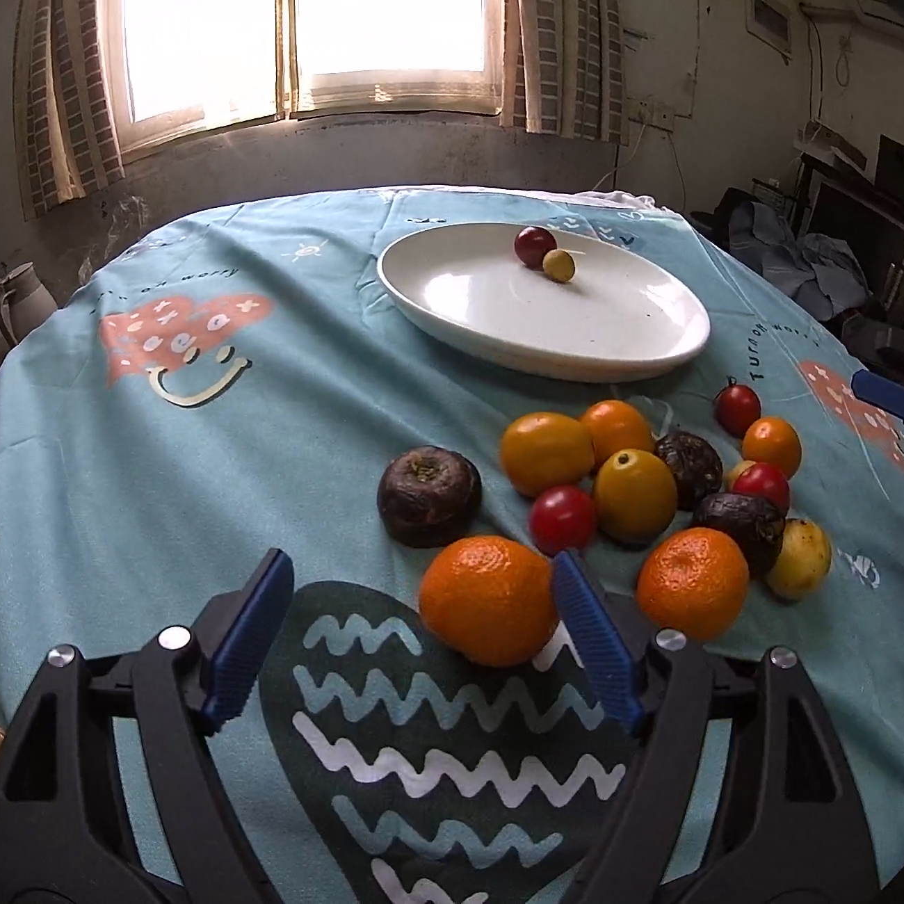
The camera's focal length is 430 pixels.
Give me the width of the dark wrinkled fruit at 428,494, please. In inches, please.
1.6 in
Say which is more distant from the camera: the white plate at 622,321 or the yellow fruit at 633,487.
the white plate
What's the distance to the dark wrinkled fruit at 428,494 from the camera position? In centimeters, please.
16.5 cm
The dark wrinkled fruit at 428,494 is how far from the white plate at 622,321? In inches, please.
9.2 in
